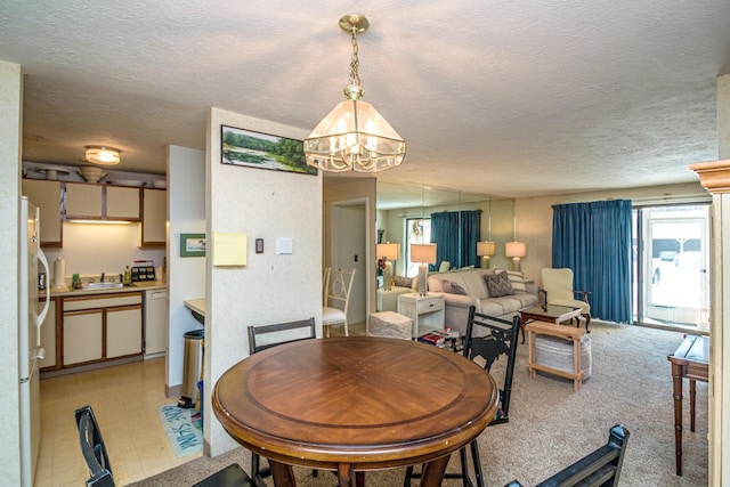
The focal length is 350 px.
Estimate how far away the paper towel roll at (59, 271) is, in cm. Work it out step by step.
Opposite edges: (59, 256), (59, 289)
True span ≈ 36.2 cm
Span in the image = 289 - 256 = 33 px
Depth = focal length · true span / span in the image = 350 · 36.2 / 33 = 383.9 cm
